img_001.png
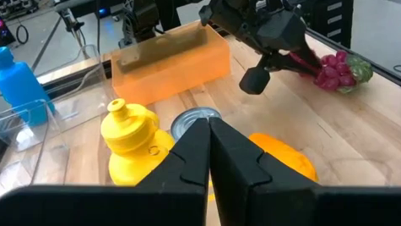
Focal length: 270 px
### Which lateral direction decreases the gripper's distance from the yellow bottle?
left

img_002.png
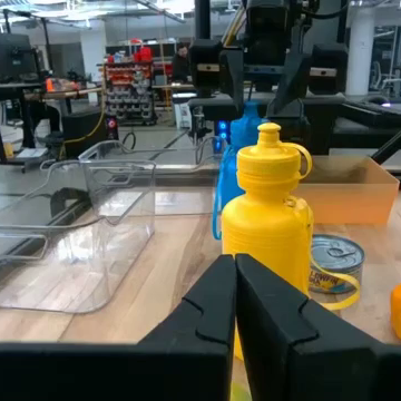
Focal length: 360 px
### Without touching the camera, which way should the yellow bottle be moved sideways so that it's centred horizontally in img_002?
left

